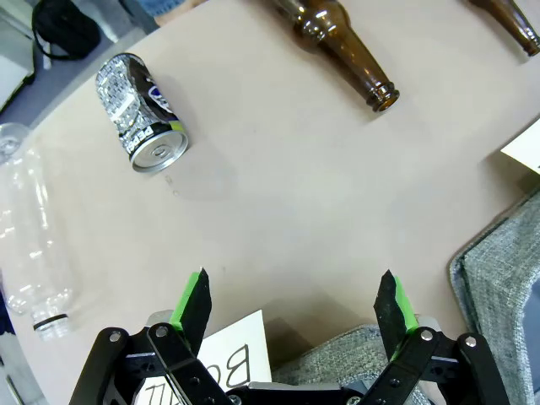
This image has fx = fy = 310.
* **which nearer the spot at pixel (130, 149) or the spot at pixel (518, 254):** the spot at pixel (518, 254)
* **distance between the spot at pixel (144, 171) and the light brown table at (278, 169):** 12.3 cm
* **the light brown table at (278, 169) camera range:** 24.9 cm
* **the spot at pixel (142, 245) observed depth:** 26.2 cm
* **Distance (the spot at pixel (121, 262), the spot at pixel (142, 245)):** 3.0 cm
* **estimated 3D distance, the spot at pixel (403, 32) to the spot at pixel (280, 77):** 13.1 cm
